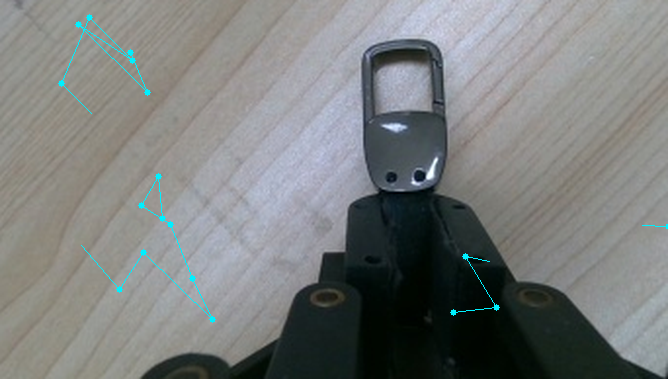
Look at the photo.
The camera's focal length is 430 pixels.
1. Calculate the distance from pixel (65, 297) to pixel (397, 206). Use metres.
0.112 meters
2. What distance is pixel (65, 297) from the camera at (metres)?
0.137 meters
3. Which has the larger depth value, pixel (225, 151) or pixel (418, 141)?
Pixel (225, 151)
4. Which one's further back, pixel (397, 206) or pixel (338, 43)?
Pixel (338, 43)
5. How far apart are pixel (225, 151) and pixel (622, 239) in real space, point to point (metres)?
0.115 meters
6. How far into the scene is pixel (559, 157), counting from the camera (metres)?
0.113 meters
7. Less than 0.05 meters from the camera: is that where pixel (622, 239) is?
No
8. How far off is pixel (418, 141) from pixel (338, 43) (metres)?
0.047 meters
